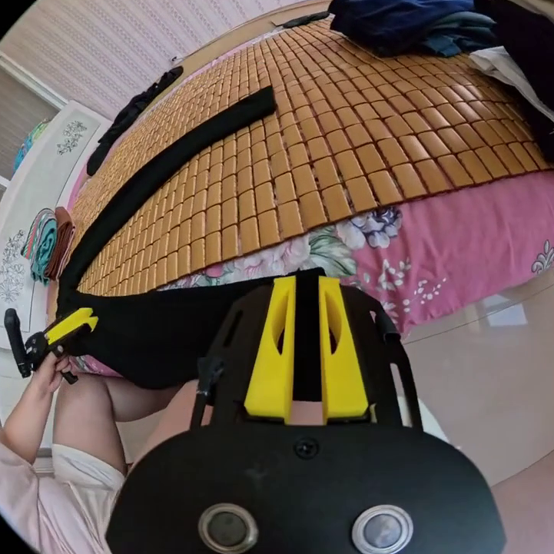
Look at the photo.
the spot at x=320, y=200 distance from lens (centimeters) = 19.0
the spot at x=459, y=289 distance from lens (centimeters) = 14.0
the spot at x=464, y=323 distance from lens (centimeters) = 46.1
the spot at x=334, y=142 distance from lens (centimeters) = 20.0
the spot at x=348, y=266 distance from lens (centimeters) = 16.7
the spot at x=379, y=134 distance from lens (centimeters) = 17.9
